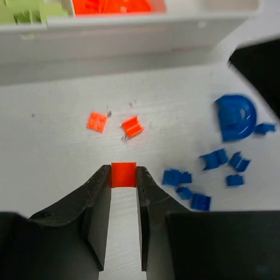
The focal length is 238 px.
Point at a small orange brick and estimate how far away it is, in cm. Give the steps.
Position in the image: (124, 176)
Endpoints: (122, 162), (122, 187)
Span in the image = 187 - 162 = 25 px
Real span: about 1.6 cm
Depth = focal length * real span / span in the image = 238 * 1.6 / 25 = 15.2 cm
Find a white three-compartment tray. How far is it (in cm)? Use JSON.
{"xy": [93, 36], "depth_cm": 19.8}
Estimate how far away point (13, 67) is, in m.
0.22
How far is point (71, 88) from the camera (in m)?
0.23
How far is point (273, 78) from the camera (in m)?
0.13
